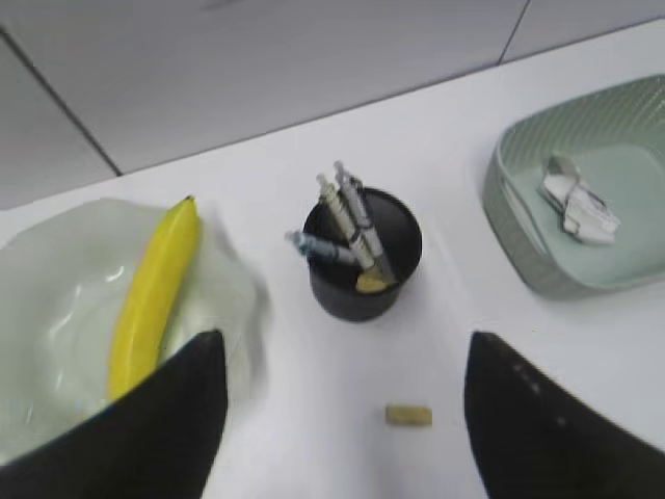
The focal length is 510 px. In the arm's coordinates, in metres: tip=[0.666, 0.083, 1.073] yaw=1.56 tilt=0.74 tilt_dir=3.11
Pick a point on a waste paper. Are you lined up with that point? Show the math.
Waste paper: pixel (578, 198)
Going straight down, the gripper lands at: (328, 413)
Offset right in the image ~ 0.212 m
Offset up in the image ~ 0.177 m
Image right, in the arm's axes = (cos(yaw), sin(yaw)) = (cos(1.56), sin(1.56)) = (0.011, 1.000)
Image up, in the arm's axes = (-sin(yaw), cos(yaw)) = (-1.000, 0.011)
Move = offset right * image right + offset up * image up = 0.212 * (0.011, 1.000) + 0.177 * (-1.000, 0.011) = (-0.175, 0.214) m
New position = tip + move = (0.666, 0.083) + (-0.175, 0.214) = (0.491, 0.297) m
Length of the move = sqrt((-0.175)**2 + 0.214**2) = 0.276 m
Lined up (within 0.02 m)? 0.276 >= 0.02, so no
